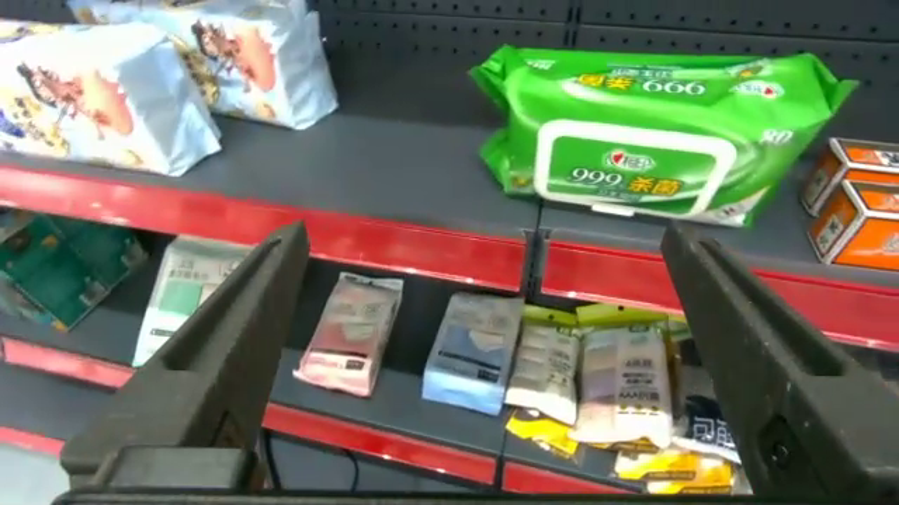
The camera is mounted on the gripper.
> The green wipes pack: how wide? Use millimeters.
106 millimetres
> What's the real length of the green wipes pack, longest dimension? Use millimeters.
203 millimetres
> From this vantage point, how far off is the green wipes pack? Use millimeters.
275 millimetres
